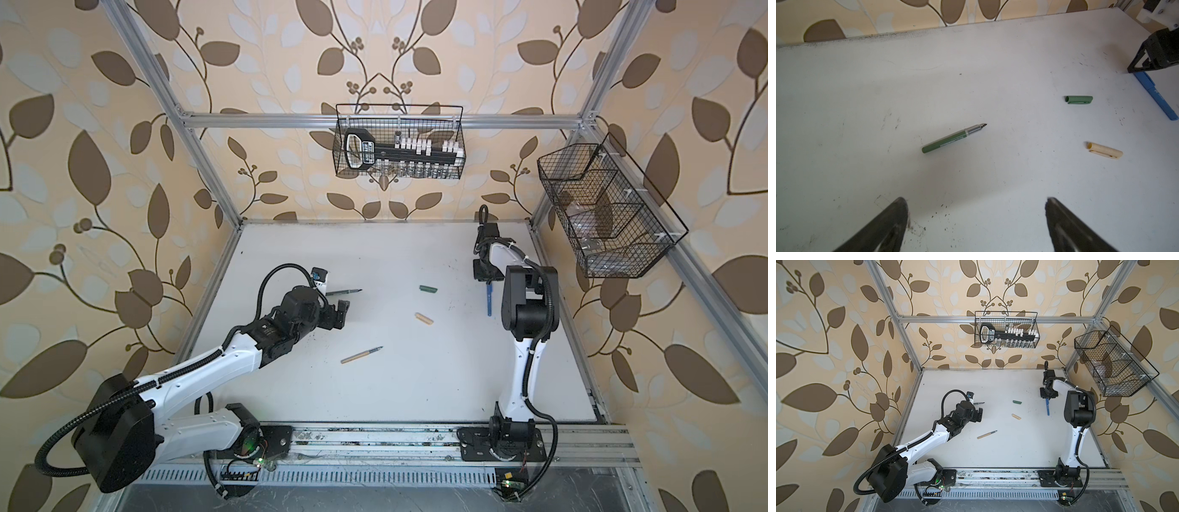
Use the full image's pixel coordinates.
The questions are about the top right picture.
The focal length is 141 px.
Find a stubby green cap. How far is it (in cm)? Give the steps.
Pixel: (1079, 99)
Endpoints: (1065, 99), (1092, 100)
Size in pixels = √((1092 - 1065)² + (100 - 99)²) = 27 px
Actual size ≈ 5.8 cm
Depth = focal length · actual size / size in pixels = 141 · 5.8 / 27 = 30.3 cm
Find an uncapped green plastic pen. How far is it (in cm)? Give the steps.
Pixel: (953, 138)
Endpoints: (921, 150), (986, 124)
Size in pixels = √((986 - 921)² + (150 - 124)²) = 70 px
Actual size ≈ 12.4 cm
Depth = focal length · actual size / size in pixels = 141 · 12.4 / 70 = 25.0 cm
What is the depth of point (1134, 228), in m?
0.214
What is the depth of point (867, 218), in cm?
19.9
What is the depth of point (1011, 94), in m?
0.312
